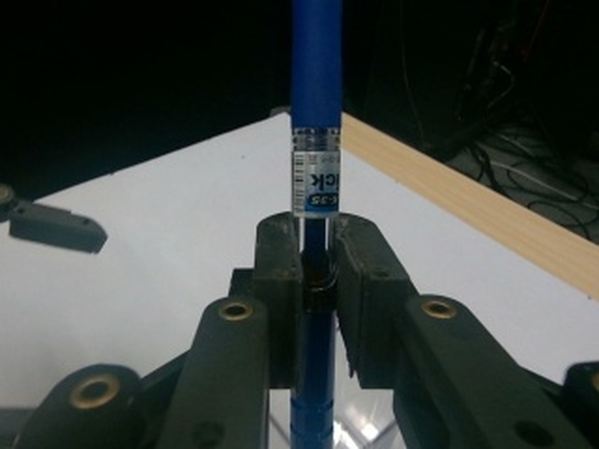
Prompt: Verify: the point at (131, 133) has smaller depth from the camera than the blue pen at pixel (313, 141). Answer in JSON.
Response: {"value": false}

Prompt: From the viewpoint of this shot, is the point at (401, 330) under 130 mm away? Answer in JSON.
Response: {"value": true}

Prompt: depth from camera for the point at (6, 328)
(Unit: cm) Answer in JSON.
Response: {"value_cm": 29.3}

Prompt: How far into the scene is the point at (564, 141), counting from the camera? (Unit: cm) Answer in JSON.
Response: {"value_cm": 149.9}

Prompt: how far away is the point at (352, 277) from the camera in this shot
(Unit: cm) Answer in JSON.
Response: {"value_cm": 8.1}

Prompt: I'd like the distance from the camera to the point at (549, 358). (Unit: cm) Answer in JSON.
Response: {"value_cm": 29.5}

